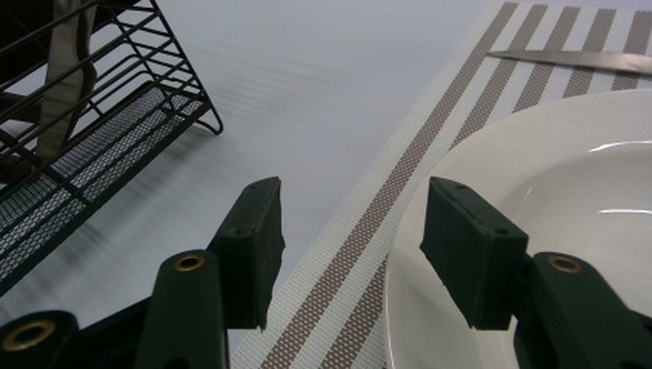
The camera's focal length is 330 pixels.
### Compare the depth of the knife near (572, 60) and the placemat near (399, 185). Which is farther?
knife

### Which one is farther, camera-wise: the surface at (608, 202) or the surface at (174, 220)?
surface at (174, 220)

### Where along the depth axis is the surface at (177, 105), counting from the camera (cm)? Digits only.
28.2

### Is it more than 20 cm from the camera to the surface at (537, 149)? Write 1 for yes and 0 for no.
0

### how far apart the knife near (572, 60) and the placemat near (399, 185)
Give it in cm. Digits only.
15.6

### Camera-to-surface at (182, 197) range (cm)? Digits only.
22.5

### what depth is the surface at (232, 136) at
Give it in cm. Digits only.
25.5

